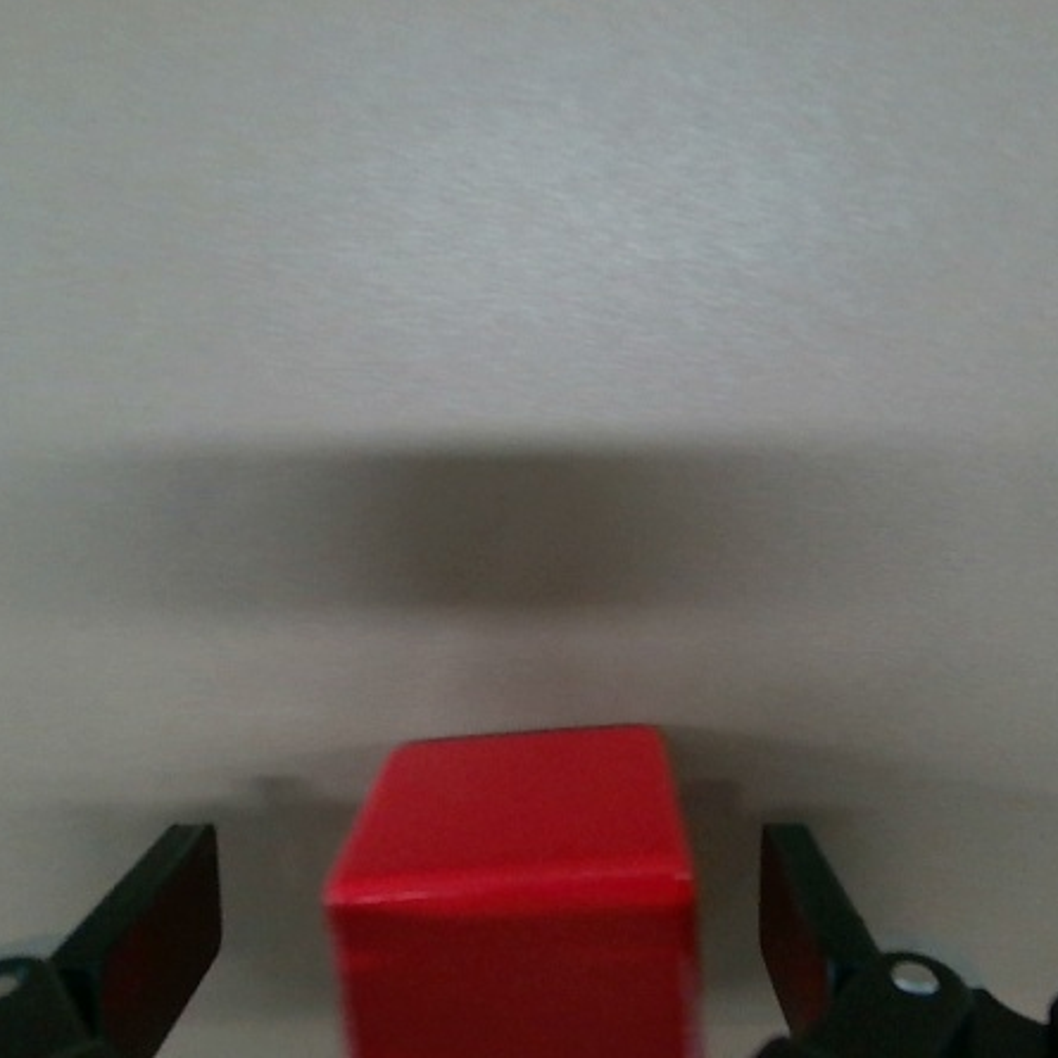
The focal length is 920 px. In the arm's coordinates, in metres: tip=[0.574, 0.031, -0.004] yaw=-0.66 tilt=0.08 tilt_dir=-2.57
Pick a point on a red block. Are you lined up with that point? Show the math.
Red block: at (514, 892)
Where the gripper would land: (491, 845)
Offset right in the picture ≈ 0.008 m
Offset up in the picture ≈ 0.019 m (measured parallel to the ground, though from here the point appears below the landing spot)
Picture right, in the arm's axes = (cos(yaw), sin(yaw)) = (cos(-0.66), sin(-0.66)) = (0.790, -0.613)
Picture up, in the arm's axes = (-sin(yaw), cos(yaw)) = (0.613, 0.790)
Move = offset right · picture right + offset up · picture up = 0.008 · (0.790, -0.613) + 0.019 · (0.613, 0.790) = (0.018, 0.010) m
New position = tip + move = (0.574, 0.031) + (0.018, 0.010) = (0.592, 0.041) m
Length of the move = √(0.018² + 0.010²) = 0.021 m
Lined up (within 0.02 m)? 0.021 ≥ 0.02, so no
